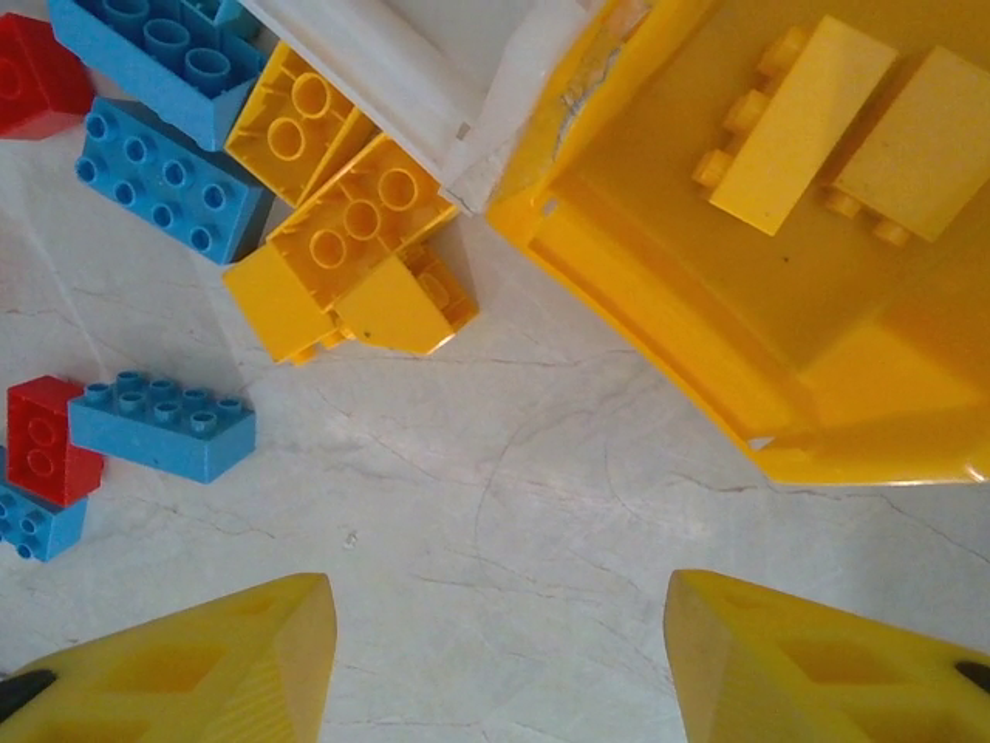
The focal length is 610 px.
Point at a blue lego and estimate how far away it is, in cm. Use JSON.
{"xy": [191, 192], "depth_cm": 20.8}
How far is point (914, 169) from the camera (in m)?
0.157
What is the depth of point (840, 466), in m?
0.150
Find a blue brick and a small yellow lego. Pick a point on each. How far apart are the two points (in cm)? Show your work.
Blue brick: pixel (157, 424), depth ≈ 23.1 cm
Small yellow lego: pixel (823, 73), depth ≈ 14.3 cm
Offset in the image plane ≈ 22.5 cm
Depth offset = 23.1 - 14.3 = 8.8 cm
Straight-line distance = sqrt(offset in the image plane^2 + depth offset^2) = sqrt(22.5^2 + 8.8^2) = 24.2 cm
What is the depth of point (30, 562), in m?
0.318
